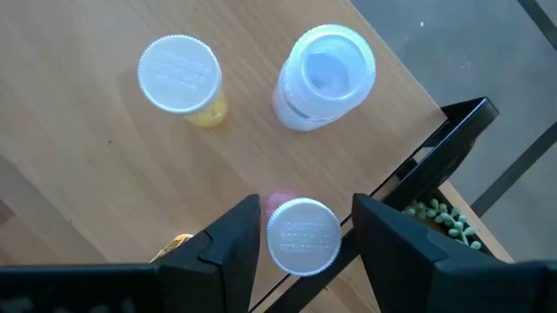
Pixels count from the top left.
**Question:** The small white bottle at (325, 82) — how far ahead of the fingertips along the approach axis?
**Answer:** 0.7 centimetres ahead.

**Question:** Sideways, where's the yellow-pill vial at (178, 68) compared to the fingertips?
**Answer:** About 4.5 centimetres left.

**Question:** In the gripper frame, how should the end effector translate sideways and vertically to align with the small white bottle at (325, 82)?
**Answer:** The gripper should go 0.4 centimetres right and 4.6 centimetres up.

